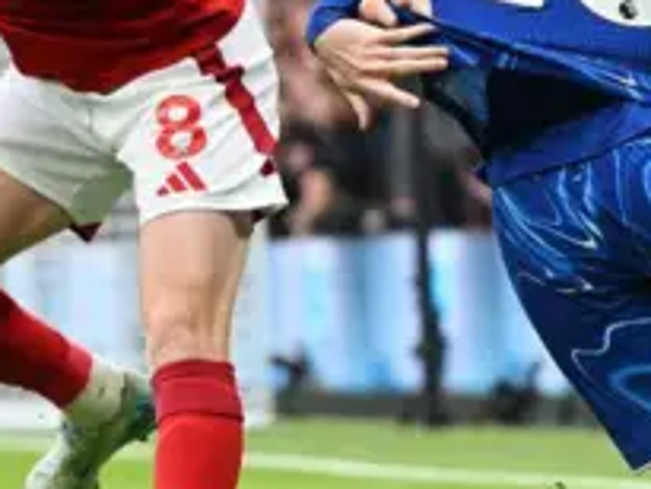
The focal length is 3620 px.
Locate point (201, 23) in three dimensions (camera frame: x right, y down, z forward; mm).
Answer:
(-241, -430, 7048)

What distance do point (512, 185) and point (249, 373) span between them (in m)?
11.8

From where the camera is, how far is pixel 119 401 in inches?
302

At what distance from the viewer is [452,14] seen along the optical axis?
6.23m

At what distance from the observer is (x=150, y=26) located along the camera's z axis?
23.0ft

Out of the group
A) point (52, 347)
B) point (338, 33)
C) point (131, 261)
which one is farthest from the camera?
point (131, 261)

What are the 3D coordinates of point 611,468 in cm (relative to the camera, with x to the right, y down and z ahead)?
(108, 85, 1379)

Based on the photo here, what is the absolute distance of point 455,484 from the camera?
1302cm

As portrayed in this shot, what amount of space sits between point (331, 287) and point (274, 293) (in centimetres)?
76

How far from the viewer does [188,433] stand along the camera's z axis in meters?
6.52

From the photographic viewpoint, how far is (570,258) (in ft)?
20.3

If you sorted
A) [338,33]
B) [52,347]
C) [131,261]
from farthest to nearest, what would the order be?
[131,261]
[52,347]
[338,33]

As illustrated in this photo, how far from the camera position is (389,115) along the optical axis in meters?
21.1

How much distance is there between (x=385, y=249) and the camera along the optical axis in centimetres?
1885

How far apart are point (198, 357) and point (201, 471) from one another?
25 centimetres

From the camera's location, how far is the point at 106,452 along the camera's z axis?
7684 millimetres

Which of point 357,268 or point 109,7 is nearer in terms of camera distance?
point 109,7

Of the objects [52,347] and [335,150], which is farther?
[335,150]

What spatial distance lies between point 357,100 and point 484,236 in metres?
11.9

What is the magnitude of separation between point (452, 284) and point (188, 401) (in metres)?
11.8

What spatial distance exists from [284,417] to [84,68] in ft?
40.9

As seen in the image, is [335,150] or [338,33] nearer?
[338,33]

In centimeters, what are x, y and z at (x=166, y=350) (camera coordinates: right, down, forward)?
(-29, 19, 663)
